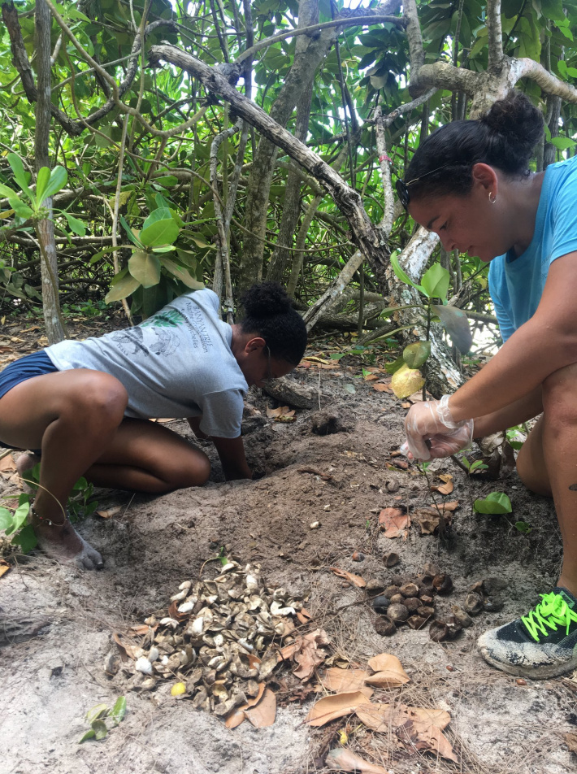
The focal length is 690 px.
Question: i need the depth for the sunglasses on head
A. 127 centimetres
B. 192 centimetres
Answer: A

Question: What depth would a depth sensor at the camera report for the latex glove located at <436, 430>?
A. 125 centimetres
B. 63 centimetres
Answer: A

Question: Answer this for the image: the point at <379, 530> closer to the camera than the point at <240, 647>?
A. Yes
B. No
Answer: B

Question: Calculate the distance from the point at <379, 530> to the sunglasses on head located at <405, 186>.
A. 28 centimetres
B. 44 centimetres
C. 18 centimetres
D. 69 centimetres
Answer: D

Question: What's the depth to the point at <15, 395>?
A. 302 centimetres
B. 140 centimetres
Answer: B

